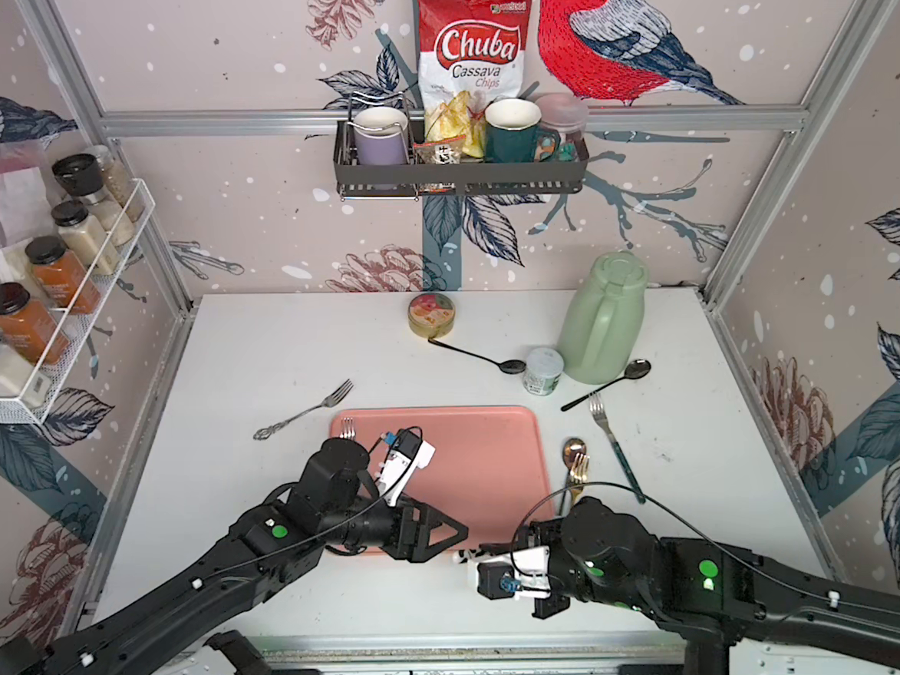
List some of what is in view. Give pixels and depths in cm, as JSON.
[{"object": "green thermos jug", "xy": [601, 323], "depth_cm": 91.9}, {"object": "clear plastic bag", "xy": [16, 214], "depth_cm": 72.0}, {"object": "white wire spice rack", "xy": [13, 385], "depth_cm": 63.3}, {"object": "round gold tin", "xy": [430, 316], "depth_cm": 115.6}, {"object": "black spoon near tin", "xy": [508, 365], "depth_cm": 111.4}, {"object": "beige spice jar", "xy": [84, 238], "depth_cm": 77.4}]
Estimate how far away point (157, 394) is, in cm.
114.0
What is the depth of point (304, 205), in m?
1.113
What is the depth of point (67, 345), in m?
0.730
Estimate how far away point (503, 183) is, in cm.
90.7
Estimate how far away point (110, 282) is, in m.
0.822
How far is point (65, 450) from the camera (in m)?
0.878
